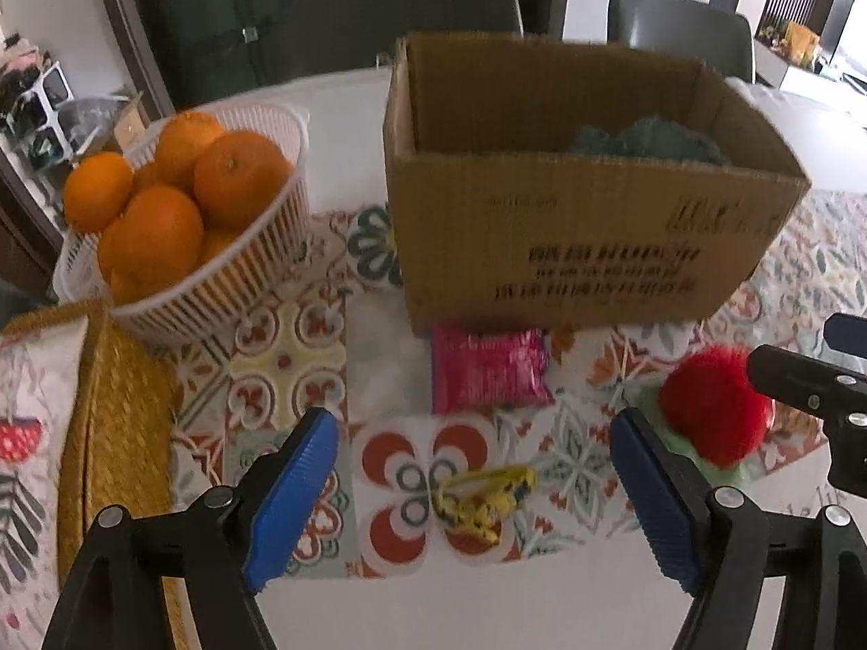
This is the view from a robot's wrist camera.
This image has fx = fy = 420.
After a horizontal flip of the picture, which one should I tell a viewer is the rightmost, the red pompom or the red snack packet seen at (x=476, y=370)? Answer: The red snack packet.
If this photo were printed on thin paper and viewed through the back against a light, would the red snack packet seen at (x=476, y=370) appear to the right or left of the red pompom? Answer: Right.
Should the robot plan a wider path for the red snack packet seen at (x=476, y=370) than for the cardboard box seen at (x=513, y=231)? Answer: No.
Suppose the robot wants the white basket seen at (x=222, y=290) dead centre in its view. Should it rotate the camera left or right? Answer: Left.
